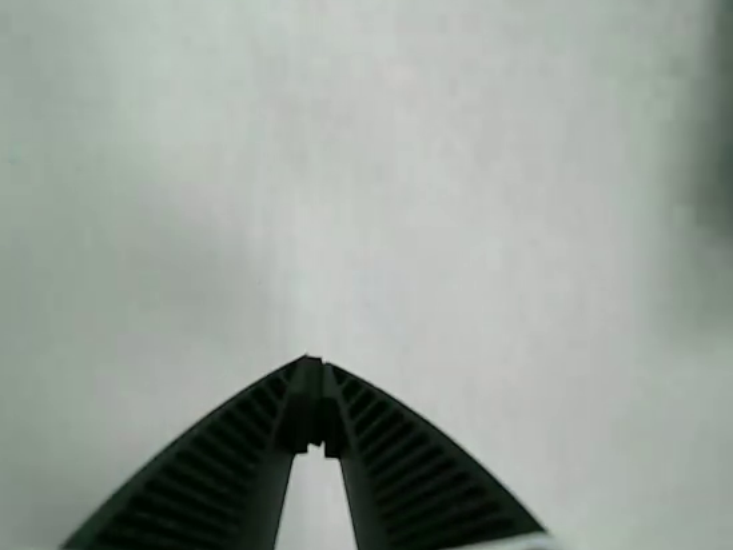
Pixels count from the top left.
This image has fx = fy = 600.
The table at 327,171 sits 6.7 inches from the camera.
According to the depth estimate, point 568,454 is 6.7 inches from the camera.
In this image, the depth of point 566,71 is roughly 6.4 inches.
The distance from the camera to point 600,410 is 6.6 inches.
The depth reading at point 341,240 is 6.7 inches.
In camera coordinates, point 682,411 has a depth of 6.6 inches.
